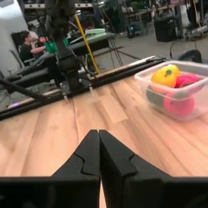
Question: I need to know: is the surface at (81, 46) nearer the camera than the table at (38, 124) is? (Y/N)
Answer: N

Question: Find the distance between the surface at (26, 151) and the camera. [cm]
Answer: 47.2 centimeters

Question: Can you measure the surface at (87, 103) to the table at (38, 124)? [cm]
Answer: 18.2 centimeters

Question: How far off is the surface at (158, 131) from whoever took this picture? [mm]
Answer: 412 millimeters

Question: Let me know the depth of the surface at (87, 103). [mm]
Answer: 659 millimeters

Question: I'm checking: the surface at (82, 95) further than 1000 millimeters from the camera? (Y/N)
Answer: N

